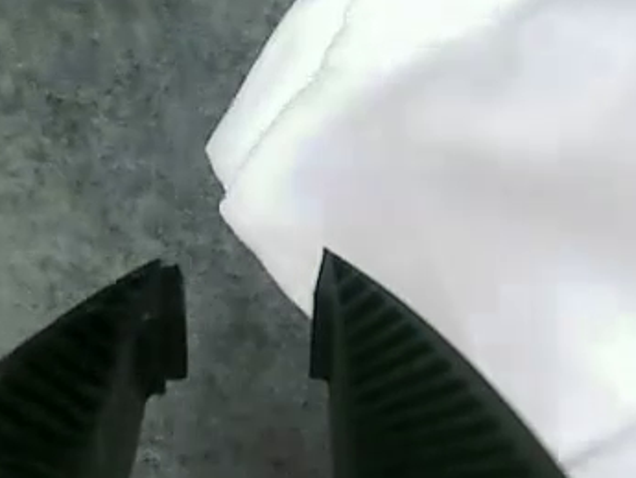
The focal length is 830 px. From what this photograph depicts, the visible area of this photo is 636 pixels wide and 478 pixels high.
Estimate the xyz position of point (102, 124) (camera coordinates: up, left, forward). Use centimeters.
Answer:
(2.4, 4.6, 17.4)

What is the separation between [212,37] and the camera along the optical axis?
0.166m

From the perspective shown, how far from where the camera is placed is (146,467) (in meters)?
0.225

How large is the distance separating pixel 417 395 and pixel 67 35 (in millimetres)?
105

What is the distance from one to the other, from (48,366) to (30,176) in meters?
0.088

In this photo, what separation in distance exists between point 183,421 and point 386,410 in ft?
0.417

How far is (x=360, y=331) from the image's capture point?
116 mm

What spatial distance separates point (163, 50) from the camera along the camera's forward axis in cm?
16.7

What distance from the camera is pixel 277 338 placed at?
0.205 metres

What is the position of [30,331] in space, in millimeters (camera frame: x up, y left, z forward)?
(-23, 70, 201)

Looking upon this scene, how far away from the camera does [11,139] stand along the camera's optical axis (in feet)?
0.574

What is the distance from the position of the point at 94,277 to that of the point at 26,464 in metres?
0.109

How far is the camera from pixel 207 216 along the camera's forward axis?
18.7 centimetres

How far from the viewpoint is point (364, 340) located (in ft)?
0.375

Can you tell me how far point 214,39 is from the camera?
6.54 inches

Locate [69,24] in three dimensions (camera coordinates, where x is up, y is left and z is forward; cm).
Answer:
(4.3, 5.0, 16.3)

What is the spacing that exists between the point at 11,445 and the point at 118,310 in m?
0.028
